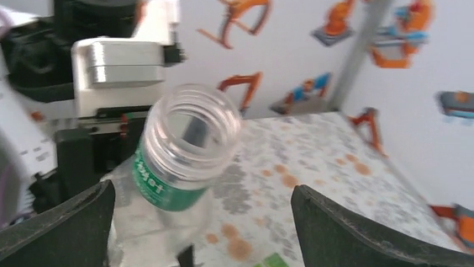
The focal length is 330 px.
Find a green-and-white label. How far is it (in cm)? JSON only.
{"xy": [168, 198], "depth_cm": 15.6}
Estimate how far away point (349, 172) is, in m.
0.795
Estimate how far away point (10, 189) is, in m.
0.647
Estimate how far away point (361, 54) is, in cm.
90.7
